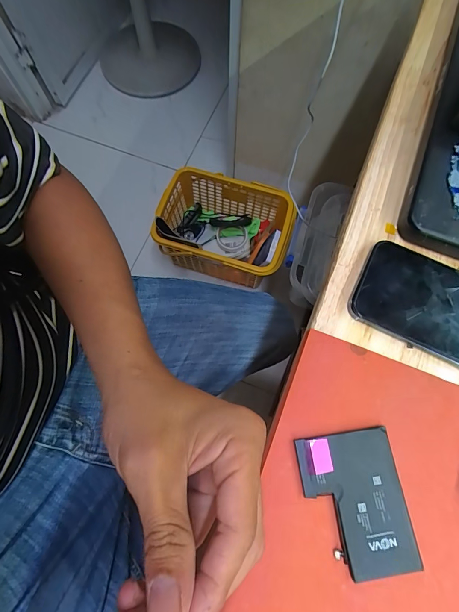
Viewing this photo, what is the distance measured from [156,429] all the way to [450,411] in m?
0.215

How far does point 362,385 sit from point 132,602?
19.1cm

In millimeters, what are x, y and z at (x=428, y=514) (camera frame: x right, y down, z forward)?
(136, 143, 223)

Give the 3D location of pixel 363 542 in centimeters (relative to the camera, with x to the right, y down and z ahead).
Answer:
(8.9, 15.6, 21.5)

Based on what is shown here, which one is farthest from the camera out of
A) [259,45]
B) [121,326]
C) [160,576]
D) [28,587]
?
[259,45]

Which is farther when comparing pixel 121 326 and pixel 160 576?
pixel 121 326

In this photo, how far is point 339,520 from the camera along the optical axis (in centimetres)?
22.1

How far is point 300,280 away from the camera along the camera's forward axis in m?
0.744

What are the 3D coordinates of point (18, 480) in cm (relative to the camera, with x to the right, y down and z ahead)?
(-22.8, 18.8, 35.2)

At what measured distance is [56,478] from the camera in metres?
0.376

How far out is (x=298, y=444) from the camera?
0.768 ft

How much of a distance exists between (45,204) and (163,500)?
24.0 centimetres

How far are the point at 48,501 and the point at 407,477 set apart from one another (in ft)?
1.208

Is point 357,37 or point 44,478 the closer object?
point 44,478

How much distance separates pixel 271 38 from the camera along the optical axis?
57.8cm

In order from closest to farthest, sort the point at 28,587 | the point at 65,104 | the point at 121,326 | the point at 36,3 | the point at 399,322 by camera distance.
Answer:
the point at 121,326, the point at 399,322, the point at 28,587, the point at 36,3, the point at 65,104

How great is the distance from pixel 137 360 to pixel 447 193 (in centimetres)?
28.3

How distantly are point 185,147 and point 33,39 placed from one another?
531mm

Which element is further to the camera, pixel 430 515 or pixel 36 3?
pixel 36 3

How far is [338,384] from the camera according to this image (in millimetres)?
248

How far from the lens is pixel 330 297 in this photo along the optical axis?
276 mm

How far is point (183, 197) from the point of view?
0.979 metres

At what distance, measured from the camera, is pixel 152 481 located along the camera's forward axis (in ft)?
0.470
